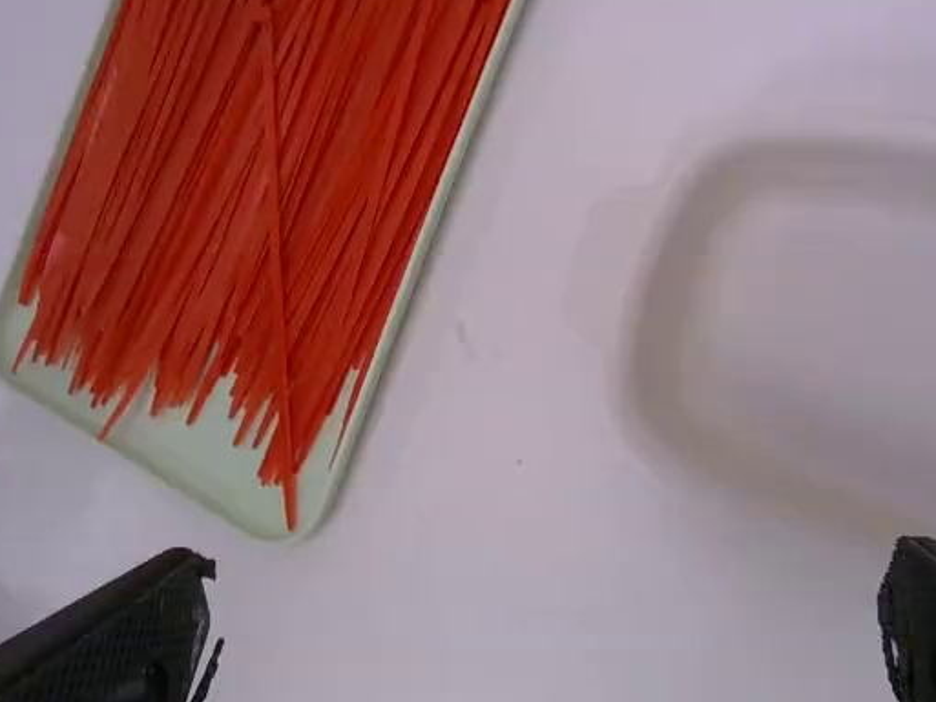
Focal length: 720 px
Input: depth from camera for the smooth white dish seen at 661,334
A. 170 millimeters
B. 785 millimeters
C. 283 millimeters
D. 471 millimeters
Output: C
Input: Which way, and how far, should the hand shift sideways to be centered on the smooth white dish seen at 661,334?
A. right 45 millimeters
B. left 45 millimeters
Output: A
